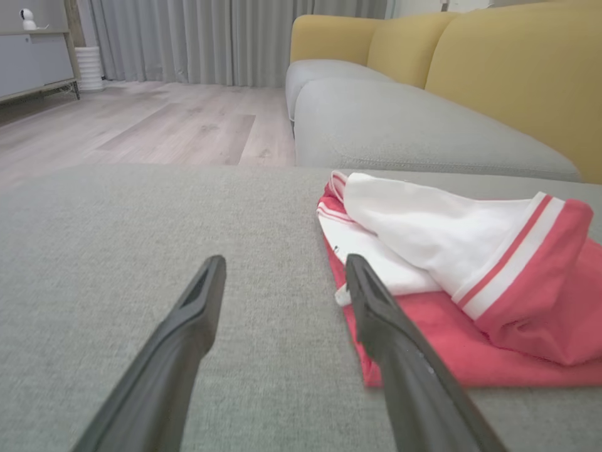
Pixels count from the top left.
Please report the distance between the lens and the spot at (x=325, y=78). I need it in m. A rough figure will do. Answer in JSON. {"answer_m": 1.4}
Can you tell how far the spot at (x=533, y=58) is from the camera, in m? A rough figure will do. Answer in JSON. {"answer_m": 0.9}
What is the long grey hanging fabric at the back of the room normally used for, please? Curtains are normally used to cover a window, giving privacy and blocking light.
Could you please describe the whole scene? Two dark gripper fingers reach over a grey fabric surface, where a red and white piece of cloth lies partly folded on the right. Behind it is a sofa with grey seating and a yellow back. Further back there are a pale wood-look floor, grey curtains and part of a cabinet on the left.
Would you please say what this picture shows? It shows a robot gripper's view of a red and white cloth item on a grey fabric surface in a living room.
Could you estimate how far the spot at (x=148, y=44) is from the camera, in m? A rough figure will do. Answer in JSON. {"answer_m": 3.2}
